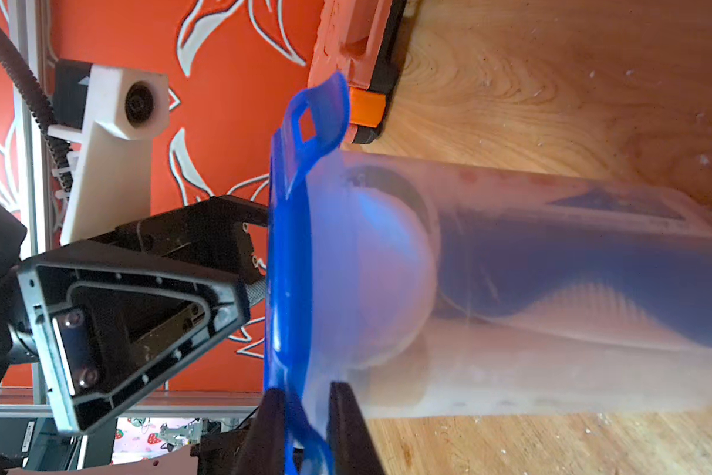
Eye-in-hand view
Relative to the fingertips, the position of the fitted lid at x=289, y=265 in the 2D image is higher.
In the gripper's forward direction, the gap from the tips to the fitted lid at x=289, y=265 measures 2 cm.
